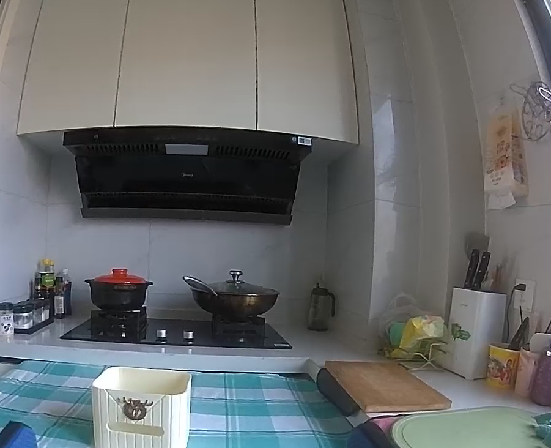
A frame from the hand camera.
| nearer the camera, the point at (202, 279) or the point at (400, 98) | The point at (400, 98). |
| nearer the camera, the point at (498, 172) or the point at (353, 414) | The point at (353, 414). |
| nearer the camera, the point at (373, 169) or the point at (245, 194) | The point at (373, 169). |
| estimated depth of the point at (220, 141) | 1.3 meters. |
| estimated 3D distance, the point at (220, 141) to the point at (373, 169) | 0.5 meters. |
